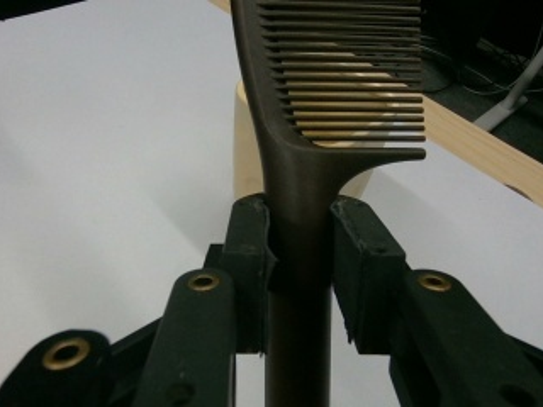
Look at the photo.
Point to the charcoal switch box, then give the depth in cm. I can't spot any charcoal switch box.
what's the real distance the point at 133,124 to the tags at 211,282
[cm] I can't spot any tags.
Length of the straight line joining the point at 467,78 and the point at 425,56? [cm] 21.2 cm
